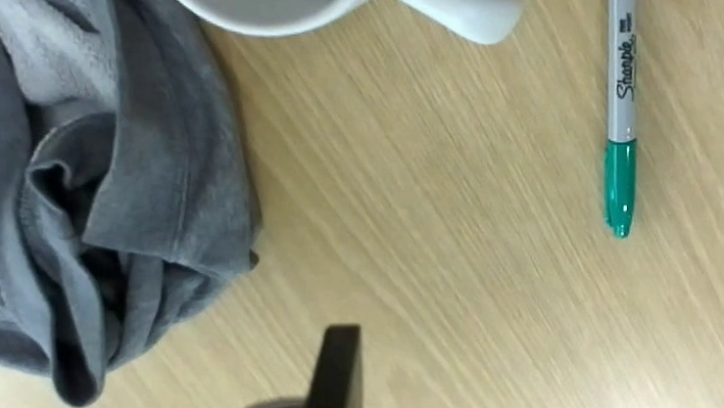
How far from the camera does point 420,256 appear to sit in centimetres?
39.5

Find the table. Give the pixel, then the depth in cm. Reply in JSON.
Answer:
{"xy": [454, 194], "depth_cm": 37.5}

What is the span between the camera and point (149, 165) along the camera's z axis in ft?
1.110

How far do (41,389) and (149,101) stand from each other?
26.8 centimetres

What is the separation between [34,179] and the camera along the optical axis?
338mm

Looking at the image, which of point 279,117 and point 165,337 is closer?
point 279,117

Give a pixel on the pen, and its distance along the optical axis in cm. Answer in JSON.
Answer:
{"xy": [621, 87], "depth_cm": 32.5}

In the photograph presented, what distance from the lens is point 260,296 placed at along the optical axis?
429 mm

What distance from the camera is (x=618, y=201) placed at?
34.7 cm

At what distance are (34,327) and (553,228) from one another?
26.6 centimetres

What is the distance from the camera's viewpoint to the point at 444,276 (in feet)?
1.299

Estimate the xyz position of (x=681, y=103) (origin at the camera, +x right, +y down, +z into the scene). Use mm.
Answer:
(144, -45, 332)

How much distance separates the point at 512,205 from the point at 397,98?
7.7 centimetres

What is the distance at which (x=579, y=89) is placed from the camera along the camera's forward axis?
0.340m

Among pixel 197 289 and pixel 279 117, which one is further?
pixel 197 289

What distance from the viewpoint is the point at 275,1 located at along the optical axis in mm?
279

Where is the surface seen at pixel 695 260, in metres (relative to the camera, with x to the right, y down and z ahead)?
(0.166, 0.028, 0.361)

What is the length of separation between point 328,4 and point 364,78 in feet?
0.345

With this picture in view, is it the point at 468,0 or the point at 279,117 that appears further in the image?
the point at 279,117
